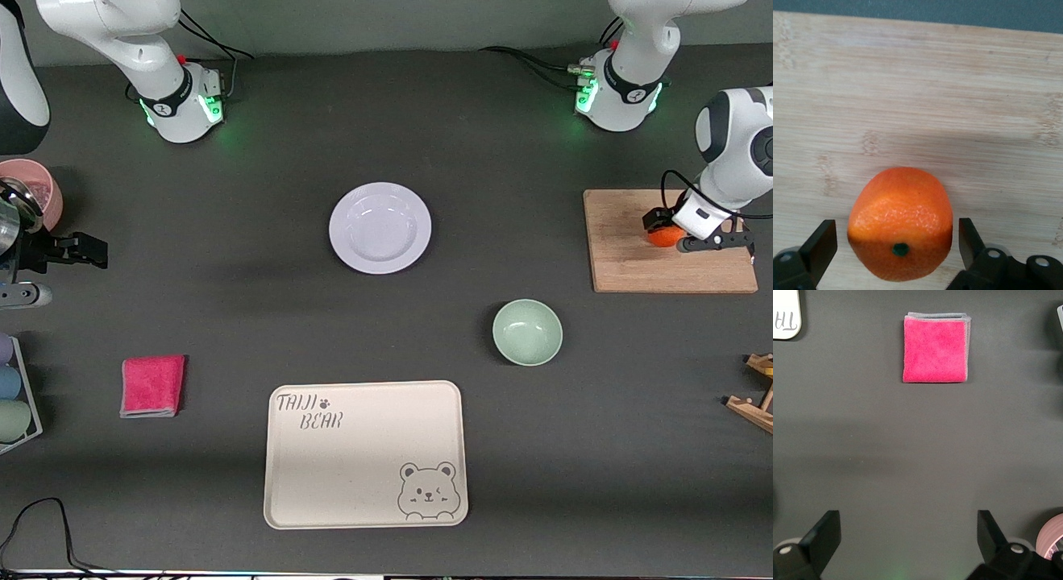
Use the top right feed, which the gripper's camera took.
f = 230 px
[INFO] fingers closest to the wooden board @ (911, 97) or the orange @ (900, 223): The orange.
